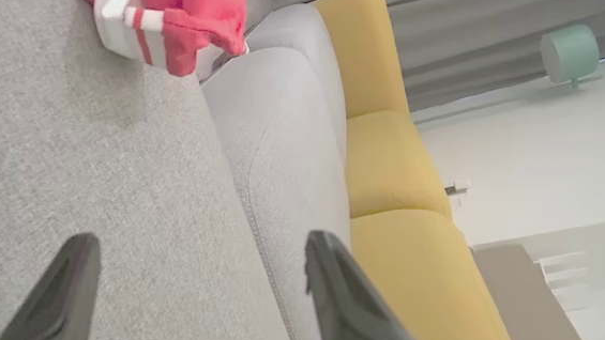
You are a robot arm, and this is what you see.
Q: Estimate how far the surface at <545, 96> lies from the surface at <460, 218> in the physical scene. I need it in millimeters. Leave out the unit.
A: 1519
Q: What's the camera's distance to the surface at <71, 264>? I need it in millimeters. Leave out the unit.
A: 88
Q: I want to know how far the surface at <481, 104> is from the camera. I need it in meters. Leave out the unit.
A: 3.60
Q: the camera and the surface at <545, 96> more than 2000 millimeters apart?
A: Yep
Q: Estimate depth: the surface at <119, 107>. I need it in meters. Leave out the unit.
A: 0.25
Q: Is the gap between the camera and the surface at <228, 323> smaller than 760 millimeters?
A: Yep
